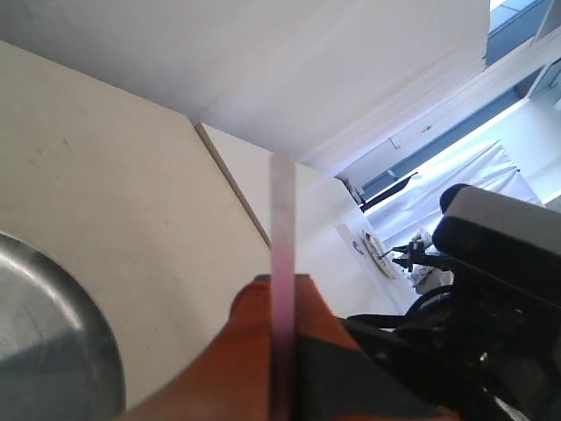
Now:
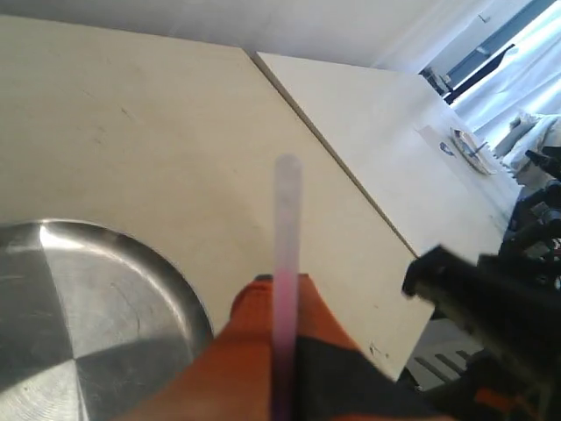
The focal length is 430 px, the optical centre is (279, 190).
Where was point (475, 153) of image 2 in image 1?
[382, 257]
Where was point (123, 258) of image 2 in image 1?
[38, 279]
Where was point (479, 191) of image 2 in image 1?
[384, 291]
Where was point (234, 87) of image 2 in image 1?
[175, 147]
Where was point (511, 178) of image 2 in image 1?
[411, 286]
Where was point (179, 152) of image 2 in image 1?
[113, 190]
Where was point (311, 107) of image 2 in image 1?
[244, 182]
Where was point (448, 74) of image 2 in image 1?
[362, 187]
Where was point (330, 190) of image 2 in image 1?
[252, 260]
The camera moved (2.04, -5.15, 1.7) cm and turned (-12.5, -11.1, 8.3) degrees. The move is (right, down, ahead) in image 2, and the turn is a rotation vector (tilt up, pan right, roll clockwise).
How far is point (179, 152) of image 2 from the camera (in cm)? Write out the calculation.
In image 1: (113, 190)
Lens distortion: small
Without the rotation = (113, 190) rotated by (12.5, 11.1, -8.3) degrees = (196, 115)
Parallax in y = 115 - 152 = -37 px
Pixels from centre = 115 - 190 = -75 px
Depth = (focal length * move down - pixels from centre * move ahead) / parallax = (430 * (-5.15) - (-75) * 1.7) / (-37) = (-2214.5 - (-127.5)) / (-37) = -2087 / (-37) = 56.4 cm
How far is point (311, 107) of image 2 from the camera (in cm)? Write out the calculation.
In image 1: (244, 182)
Lens distortion: small
Without the rotation = (244, 182) rotated by (12.5, 11.1, -8.3) degrees = (320, 85)
Parallax in y = 85 - 107 = -22 px
Pixels from centre = 85 - 190 = -105 px
Depth = (focal length * move down - pixels from centre * move ahead) / parallax = (430 * (-5.15) - (-105) * 1.7) / (-22) = (-2214.5 - (-178.5)) / (-22) = -2036 / (-22) = 92.5 cm
